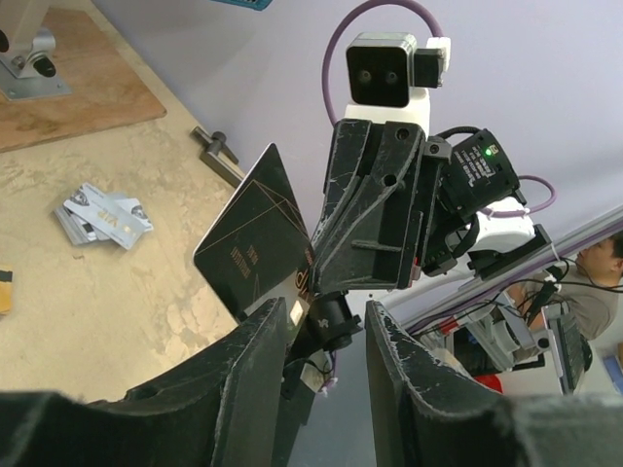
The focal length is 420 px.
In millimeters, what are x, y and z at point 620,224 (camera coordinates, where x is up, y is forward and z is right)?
(18, 737, 583)

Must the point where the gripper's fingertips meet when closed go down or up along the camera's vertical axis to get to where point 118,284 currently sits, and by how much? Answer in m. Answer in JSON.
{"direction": "down", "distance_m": 0.040}

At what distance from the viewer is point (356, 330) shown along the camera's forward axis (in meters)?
0.652

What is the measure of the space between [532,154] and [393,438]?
81.0 cm

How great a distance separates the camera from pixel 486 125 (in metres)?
0.748

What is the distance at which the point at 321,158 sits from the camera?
0.872 metres

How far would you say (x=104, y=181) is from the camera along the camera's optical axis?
628mm

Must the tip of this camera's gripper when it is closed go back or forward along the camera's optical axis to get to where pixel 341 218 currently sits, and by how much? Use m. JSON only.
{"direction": "forward", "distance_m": 0.069}

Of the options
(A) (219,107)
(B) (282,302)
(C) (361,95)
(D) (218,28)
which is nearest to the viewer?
(B) (282,302)

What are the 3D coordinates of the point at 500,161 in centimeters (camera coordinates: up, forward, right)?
(5.4, 30.4, 14.3)

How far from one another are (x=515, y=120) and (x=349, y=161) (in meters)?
0.616

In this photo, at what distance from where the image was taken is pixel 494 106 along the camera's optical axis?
73.1 cm

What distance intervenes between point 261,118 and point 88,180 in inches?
14.61

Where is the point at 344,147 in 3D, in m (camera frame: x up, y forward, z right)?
(0.053, 0.256, 0.020)

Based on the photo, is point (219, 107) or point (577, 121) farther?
point (219, 107)

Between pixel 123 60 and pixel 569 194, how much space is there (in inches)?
34.36

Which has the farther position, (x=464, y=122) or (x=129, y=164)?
(x=464, y=122)

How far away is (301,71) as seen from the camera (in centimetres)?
80.1

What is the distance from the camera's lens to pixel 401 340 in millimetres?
99

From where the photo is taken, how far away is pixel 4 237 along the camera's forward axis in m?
0.487

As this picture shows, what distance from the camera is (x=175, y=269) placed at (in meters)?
0.638

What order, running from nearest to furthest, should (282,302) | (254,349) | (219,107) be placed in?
(254,349)
(282,302)
(219,107)

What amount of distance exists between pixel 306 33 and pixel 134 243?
0.475 m

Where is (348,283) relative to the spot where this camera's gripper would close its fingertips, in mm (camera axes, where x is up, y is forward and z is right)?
(-1, 74, 16)

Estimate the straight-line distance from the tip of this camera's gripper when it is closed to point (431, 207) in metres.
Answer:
0.142

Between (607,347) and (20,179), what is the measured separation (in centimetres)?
323.5

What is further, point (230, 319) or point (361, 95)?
point (230, 319)
